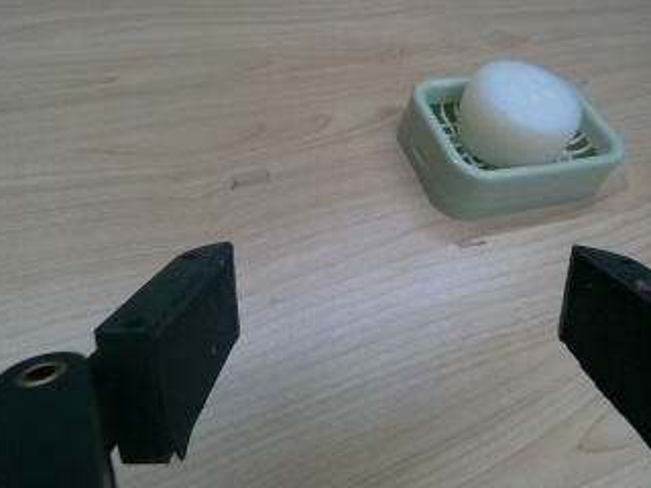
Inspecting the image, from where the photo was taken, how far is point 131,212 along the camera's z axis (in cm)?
22.4

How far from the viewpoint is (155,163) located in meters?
0.243

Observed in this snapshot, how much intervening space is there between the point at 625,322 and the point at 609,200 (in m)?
0.241

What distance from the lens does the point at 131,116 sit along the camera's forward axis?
26.1 centimetres

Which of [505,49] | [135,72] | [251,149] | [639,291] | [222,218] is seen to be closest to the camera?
[639,291]

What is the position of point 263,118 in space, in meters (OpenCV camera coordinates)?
(-0.037, -0.077, 0.274)

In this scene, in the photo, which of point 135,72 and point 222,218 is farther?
point 135,72

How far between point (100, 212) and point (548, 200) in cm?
24.5

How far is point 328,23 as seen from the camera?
34.5cm

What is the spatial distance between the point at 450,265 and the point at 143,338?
0.188 m

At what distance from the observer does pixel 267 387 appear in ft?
0.602

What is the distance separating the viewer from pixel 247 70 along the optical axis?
29.9 cm

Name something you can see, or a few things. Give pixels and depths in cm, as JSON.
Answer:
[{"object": "dish", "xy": [523, 184], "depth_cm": 23.3}]

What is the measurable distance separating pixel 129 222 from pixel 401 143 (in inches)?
6.33

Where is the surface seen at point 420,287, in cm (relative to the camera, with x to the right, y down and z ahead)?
(4.8, 2.2, 21.9)

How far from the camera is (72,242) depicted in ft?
0.691

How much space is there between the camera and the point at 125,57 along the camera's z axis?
0.949ft

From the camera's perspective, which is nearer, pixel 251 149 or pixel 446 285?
pixel 446 285
